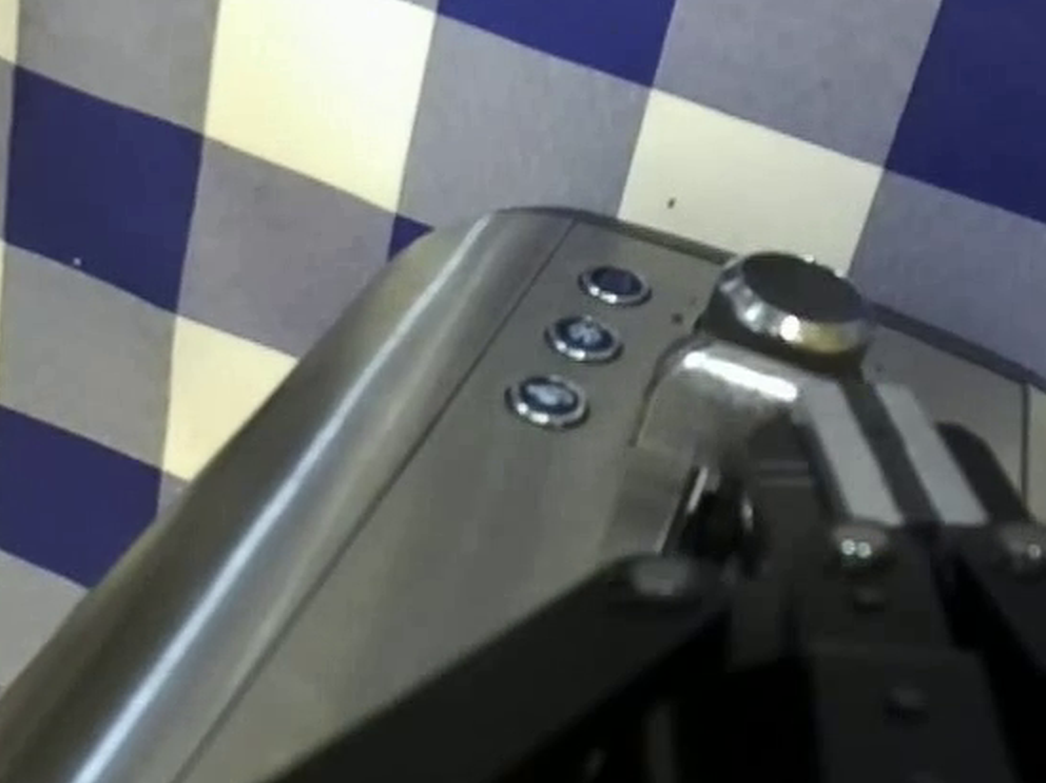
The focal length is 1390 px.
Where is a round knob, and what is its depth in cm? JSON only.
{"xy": [786, 297], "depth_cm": 20.7}
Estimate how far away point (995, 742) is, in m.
0.095
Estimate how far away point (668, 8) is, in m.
0.252
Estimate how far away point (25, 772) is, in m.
0.142
